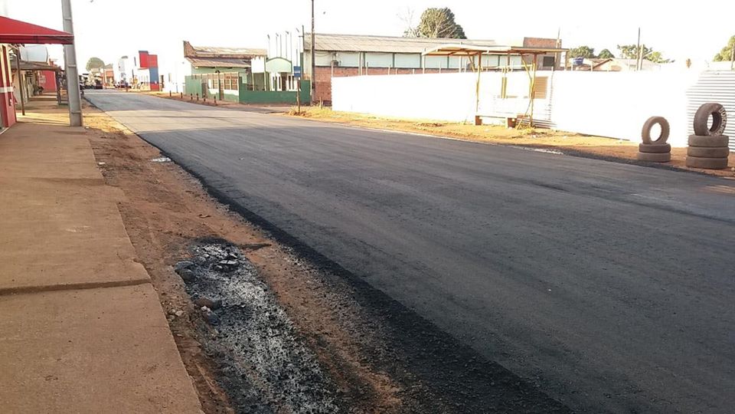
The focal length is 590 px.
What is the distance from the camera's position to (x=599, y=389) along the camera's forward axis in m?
3.62

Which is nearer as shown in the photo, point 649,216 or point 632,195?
point 649,216

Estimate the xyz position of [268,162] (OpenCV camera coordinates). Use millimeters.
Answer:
(-2354, -1063, 13922)

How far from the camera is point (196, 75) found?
7262cm

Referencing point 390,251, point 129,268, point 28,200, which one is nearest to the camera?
point 129,268

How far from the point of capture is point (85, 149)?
14797 mm

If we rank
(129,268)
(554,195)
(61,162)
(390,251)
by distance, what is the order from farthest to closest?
(61,162) > (554,195) > (390,251) > (129,268)

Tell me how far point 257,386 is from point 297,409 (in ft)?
1.29

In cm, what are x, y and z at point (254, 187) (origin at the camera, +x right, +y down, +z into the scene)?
(-204, -35, 1062)

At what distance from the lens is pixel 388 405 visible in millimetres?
3432

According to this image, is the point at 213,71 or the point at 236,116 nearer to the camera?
the point at 236,116

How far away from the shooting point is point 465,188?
10.6 metres

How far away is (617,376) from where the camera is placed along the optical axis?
3.78 meters

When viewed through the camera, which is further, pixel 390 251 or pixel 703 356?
pixel 390 251

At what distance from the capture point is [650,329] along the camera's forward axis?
4484 millimetres

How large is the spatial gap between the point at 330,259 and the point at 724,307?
3.68 meters

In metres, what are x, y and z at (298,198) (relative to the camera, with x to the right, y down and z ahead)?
(-1.11, -0.13, 9.53)

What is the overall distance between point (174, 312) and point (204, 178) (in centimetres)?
746

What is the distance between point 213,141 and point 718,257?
15398mm

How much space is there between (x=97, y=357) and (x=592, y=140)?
20.2 meters

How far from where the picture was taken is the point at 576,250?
21.7 feet

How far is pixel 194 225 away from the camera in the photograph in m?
7.87

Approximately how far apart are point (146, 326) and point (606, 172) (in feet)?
37.6
